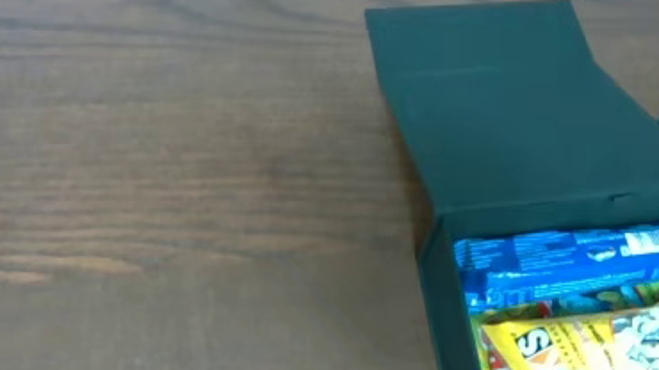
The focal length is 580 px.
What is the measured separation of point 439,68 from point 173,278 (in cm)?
27.6

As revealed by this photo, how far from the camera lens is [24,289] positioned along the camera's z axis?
1.332ft

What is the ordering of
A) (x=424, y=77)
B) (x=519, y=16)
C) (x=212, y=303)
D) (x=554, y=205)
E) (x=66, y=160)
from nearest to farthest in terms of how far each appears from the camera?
(x=554, y=205) < (x=212, y=303) < (x=66, y=160) < (x=424, y=77) < (x=519, y=16)

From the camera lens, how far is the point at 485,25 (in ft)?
1.721

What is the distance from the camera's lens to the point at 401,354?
388mm

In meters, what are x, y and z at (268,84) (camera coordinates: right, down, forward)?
(-0.048, -0.081, 0.491)

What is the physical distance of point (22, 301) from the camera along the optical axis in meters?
0.402

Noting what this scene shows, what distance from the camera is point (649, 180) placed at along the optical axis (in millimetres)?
360

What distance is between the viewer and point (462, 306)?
1.061ft

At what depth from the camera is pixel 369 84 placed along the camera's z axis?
1.620 feet

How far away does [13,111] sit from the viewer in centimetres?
47.2

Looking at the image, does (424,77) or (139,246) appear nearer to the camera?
(139,246)

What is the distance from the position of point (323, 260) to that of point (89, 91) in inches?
9.10

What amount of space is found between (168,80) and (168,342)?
21.3cm

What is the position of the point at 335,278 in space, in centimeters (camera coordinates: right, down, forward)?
(0.5, 6.7, 41.3)

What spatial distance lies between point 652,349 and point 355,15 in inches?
14.35

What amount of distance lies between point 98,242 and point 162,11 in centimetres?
21.4

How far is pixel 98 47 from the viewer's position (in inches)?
19.83

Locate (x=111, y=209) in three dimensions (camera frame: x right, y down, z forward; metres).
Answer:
(-0.156, 0.018, 0.435)

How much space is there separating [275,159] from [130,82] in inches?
5.27

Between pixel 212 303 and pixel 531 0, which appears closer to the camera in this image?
pixel 212 303

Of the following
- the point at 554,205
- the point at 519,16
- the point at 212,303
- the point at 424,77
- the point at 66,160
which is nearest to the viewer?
the point at 554,205

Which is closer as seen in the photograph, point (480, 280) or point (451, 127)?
point (480, 280)
